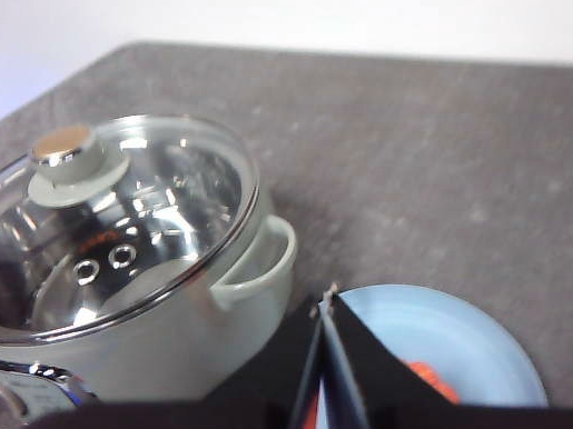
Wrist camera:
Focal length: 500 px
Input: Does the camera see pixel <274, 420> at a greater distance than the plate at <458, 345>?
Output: Nope
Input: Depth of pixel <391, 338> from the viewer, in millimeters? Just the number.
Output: 399
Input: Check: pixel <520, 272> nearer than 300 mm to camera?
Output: Nope
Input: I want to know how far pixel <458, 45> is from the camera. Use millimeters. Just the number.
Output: 728
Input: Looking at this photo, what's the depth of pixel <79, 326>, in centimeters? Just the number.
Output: 29.7
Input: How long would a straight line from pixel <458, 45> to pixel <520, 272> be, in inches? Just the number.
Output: 17.1
